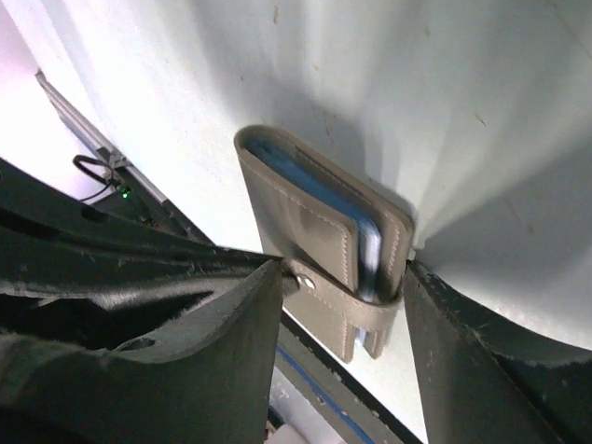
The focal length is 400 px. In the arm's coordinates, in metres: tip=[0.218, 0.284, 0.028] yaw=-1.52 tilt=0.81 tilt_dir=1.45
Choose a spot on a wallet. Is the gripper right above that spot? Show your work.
Wallet: at (337, 229)
Where the gripper would land: (342, 267)
Offset right in the picture ≈ 0.000 m
Offset up in the picture ≈ 0.022 m
Picture right, in the arm's axes = (cos(yaw), sin(yaw)) = (cos(-1.52), sin(-1.52)) = (0.051, -0.999)
Picture up, in the arm's axes = (-sin(yaw), cos(yaw)) = (0.999, 0.051)
Move = offset right × picture right + offset up × picture up = 0.000 × (0.051, -0.999) + 0.022 × (0.999, 0.051) = (0.022, 0.001) m
New position = tip + move = (0.218, 0.284) + (0.022, 0.001) = (0.240, 0.285) m
Length of the move = √(0.022² + 0.001²) = 0.022 m
Lined up (within 0.02 m)? 0.022 ≥ 0.02, so no
